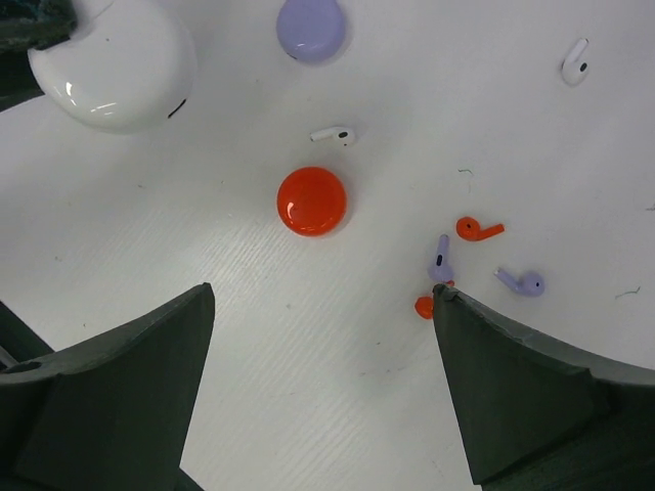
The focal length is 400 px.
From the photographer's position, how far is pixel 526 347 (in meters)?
0.087

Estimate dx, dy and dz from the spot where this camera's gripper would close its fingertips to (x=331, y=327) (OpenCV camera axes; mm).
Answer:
(4, 42, 140)

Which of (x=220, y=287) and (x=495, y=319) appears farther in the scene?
(x=220, y=287)

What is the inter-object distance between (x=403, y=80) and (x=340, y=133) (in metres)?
0.061

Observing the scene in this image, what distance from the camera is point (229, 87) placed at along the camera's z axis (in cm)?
30.2

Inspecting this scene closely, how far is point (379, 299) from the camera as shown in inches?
11.26

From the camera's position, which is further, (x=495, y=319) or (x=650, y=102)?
(x=650, y=102)

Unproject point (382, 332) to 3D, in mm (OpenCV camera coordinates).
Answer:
(39, 61, 285)

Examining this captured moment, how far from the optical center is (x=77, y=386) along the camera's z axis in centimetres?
6.7

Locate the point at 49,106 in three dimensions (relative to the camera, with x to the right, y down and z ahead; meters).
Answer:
(-0.225, -0.114, 0.321)

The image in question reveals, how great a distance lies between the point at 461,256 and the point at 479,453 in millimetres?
189

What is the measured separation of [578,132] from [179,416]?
0.968 ft

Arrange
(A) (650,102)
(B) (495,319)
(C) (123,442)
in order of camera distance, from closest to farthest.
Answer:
(C) (123,442) → (B) (495,319) → (A) (650,102)

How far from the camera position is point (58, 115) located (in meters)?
0.319

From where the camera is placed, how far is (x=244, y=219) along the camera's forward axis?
29.9 cm

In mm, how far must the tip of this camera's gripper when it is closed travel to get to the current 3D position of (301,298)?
146

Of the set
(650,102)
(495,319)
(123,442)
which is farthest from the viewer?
(650,102)

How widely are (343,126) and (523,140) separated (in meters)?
0.126

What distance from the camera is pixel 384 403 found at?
28.4 centimetres

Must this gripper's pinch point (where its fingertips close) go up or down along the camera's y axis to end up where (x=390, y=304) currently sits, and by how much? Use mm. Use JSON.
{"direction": "down", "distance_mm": 24}

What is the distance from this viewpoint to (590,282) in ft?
0.882

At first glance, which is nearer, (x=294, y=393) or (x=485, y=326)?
(x=485, y=326)

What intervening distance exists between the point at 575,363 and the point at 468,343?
1.49 inches

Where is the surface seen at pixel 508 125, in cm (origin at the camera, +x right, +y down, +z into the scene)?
(12.6, -8.5, 27.7)

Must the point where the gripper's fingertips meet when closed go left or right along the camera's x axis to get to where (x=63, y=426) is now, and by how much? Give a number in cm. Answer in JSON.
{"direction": "left", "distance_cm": 4.1}

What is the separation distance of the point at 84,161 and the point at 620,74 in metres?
0.399

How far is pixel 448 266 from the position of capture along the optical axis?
10.80 inches
